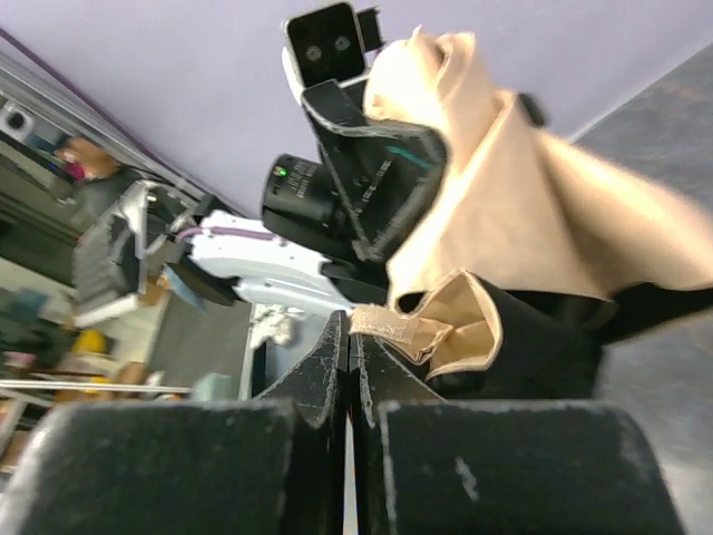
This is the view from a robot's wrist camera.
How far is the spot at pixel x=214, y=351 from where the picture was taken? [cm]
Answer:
About 293.0 cm.
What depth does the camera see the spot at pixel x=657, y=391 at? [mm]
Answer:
About 397 mm.
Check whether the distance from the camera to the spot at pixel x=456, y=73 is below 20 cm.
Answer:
Yes.
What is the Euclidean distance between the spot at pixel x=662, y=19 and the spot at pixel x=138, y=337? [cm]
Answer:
About 445.0 cm.
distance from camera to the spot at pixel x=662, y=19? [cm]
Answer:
About 57.1 cm.
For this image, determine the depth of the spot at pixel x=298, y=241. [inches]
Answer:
About 12.9 in.
